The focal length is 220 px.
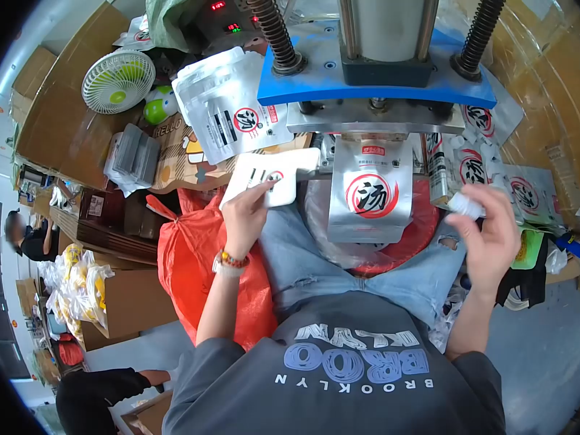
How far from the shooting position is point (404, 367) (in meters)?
0.189

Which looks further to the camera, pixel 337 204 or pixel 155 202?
pixel 155 202

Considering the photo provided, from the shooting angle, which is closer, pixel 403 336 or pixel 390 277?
pixel 403 336

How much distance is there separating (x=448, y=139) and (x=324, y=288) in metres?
0.413

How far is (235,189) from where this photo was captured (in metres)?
0.430

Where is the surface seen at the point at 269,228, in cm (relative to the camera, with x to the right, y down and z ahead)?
(-5.0, 2.7, 54.2)

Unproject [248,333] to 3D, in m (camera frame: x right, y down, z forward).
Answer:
(-0.100, 0.269, 0.461)

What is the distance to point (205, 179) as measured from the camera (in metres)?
0.483

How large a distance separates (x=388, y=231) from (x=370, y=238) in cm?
3.4

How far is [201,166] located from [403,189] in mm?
432

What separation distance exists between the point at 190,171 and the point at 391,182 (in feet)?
1.460

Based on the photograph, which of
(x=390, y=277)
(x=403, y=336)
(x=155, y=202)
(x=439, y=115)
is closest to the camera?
(x=439, y=115)

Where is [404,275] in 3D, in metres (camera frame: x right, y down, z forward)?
(0.269, 0.140, 0.467)

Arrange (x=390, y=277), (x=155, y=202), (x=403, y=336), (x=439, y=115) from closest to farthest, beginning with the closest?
(x=439, y=115) → (x=403, y=336) → (x=155, y=202) → (x=390, y=277)

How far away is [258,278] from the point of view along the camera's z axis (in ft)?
1.591

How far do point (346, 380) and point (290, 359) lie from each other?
0.228 ft

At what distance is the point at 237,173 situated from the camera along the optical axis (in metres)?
0.443

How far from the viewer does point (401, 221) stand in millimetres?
325

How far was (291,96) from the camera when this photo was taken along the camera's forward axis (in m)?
0.186

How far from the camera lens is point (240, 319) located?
47.2 centimetres

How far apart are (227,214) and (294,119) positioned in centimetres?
17.4

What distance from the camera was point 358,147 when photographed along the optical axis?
1.083ft

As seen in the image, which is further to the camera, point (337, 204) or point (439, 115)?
point (337, 204)
